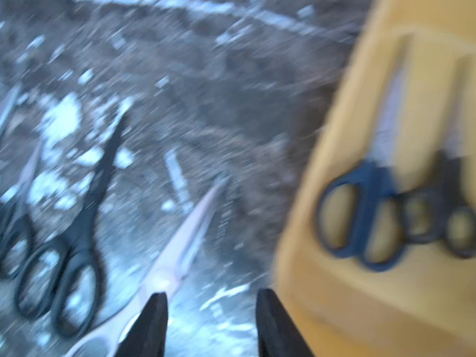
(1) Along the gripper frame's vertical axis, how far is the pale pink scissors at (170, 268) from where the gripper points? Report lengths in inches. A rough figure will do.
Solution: down: 3 inches
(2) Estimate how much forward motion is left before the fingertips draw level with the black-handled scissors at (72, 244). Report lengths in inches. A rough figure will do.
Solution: 4 inches
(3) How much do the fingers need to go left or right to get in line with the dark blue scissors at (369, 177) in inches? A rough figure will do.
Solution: right: 5 inches
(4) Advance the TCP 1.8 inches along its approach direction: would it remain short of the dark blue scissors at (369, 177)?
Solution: yes
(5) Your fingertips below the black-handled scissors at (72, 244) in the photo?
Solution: yes
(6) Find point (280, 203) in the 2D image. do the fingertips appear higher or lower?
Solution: lower
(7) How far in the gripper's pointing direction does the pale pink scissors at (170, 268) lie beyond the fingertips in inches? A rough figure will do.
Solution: 3 inches
